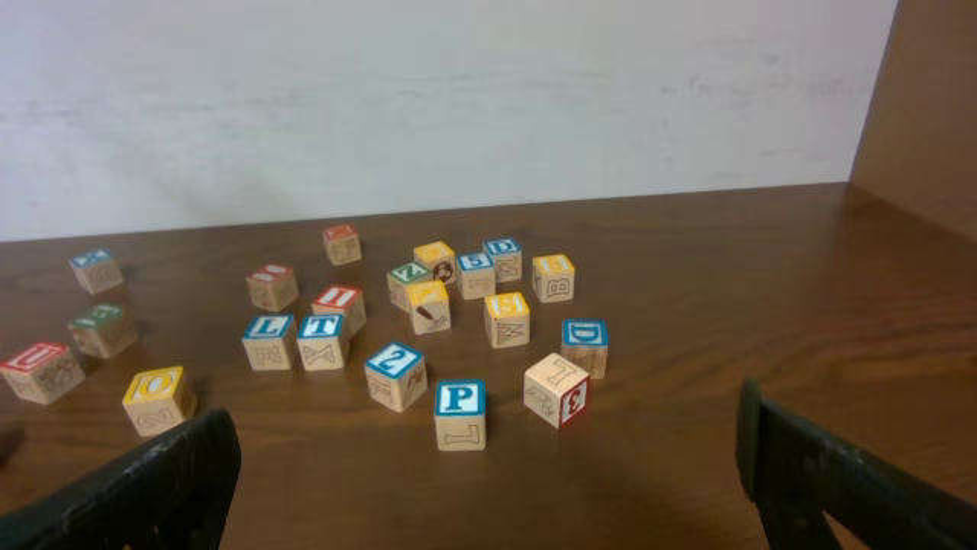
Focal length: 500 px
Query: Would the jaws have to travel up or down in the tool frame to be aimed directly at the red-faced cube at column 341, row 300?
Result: Down.
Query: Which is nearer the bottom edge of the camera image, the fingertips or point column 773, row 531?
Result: Point column 773, row 531.
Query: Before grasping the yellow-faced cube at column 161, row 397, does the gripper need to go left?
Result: Yep.
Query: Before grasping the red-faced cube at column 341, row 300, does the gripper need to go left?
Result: Yep.
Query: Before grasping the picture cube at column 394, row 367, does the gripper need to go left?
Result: Yep.
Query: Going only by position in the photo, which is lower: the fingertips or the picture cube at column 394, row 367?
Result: The fingertips.
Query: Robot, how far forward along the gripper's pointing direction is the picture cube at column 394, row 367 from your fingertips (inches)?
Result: 7.8 inches.
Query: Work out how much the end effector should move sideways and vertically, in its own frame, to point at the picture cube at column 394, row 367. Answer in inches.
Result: 2.4 inches to the left / 4.7 inches down.
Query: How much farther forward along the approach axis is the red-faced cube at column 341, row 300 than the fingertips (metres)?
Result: 0.280 metres.
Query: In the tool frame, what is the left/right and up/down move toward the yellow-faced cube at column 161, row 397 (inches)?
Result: 8.1 inches to the left / 5.1 inches down.
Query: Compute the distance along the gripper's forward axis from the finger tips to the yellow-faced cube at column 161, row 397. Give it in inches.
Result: 6.9 inches.
